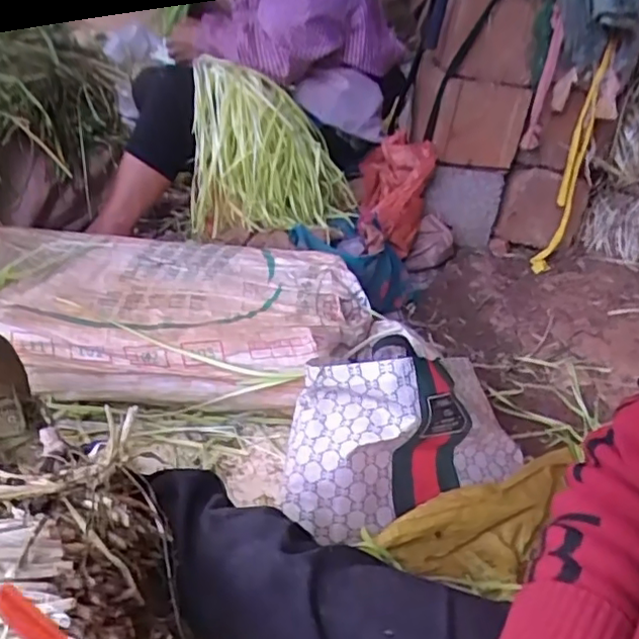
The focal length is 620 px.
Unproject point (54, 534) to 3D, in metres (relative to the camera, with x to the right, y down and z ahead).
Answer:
(-0.178, 0.144, 0.414)

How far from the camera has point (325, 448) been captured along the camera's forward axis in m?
0.725

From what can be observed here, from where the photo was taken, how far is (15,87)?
129.3cm

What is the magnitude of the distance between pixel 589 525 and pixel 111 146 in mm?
1448

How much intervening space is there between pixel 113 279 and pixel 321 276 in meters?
0.354

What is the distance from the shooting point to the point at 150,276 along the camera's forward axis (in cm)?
106.5

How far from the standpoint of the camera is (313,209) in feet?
4.052

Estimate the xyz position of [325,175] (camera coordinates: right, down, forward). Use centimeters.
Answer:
(1.1, -29.7, 127.0)

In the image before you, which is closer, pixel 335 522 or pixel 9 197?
pixel 335 522

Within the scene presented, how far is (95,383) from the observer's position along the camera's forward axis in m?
0.893

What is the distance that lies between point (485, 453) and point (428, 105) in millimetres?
805

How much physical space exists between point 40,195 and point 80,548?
43.35 inches

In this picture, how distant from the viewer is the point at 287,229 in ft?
4.125

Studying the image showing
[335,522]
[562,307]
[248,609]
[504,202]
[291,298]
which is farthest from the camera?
[504,202]

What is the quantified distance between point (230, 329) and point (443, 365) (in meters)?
0.320

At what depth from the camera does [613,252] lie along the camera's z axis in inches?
57.92

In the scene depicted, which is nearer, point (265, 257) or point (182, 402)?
point (182, 402)

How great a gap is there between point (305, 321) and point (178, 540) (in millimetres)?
447

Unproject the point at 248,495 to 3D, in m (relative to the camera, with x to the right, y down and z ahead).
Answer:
(-0.093, 0.231, 0.809)

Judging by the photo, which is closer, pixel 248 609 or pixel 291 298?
pixel 248 609

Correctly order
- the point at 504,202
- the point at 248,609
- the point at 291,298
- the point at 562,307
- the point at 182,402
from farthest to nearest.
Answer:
1. the point at 504,202
2. the point at 562,307
3. the point at 291,298
4. the point at 182,402
5. the point at 248,609

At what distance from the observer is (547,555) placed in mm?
320

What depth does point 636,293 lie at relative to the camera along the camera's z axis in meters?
1.341
